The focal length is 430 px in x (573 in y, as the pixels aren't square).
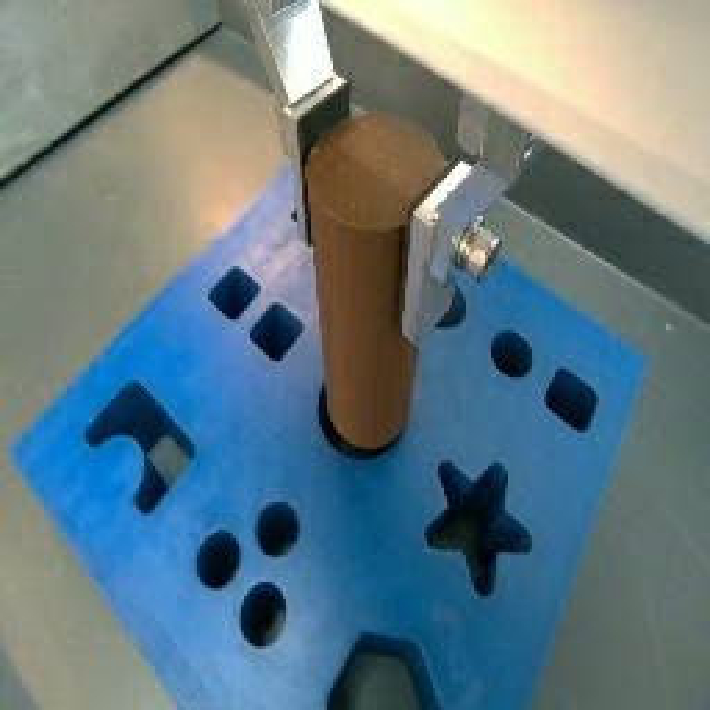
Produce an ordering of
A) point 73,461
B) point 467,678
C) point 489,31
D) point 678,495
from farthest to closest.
point 678,495, point 73,461, point 467,678, point 489,31

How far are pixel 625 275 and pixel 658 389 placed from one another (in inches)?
2.84

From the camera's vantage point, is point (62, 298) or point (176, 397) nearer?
point (176, 397)

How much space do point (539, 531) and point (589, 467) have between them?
3.7cm

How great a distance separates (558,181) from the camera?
31.8cm

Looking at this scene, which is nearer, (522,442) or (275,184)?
(522,442)

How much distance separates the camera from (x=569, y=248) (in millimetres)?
328

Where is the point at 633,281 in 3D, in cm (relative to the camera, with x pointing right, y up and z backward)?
(21.0, 4.0, -31.4)

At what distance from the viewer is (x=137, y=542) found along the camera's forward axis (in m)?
0.186

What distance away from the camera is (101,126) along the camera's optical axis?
0.393 metres

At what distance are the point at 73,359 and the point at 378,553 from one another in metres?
0.229

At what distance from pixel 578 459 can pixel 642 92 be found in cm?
16.9

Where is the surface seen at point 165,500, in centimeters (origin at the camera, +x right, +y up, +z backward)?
(-8.2, -4.9, -19.3)

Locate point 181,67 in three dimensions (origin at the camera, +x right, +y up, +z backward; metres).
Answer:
(-0.166, 0.217, -0.432)

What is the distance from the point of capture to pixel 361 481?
0.650 ft

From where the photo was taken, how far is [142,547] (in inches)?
7.29

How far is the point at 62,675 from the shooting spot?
20.9 centimetres

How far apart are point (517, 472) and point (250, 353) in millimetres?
138

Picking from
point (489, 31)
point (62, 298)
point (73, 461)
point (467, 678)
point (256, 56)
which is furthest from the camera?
point (256, 56)

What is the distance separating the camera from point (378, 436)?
0.598 feet

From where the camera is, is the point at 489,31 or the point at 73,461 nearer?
the point at 489,31

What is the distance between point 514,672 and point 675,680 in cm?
10.6

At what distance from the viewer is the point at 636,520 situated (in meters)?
0.242
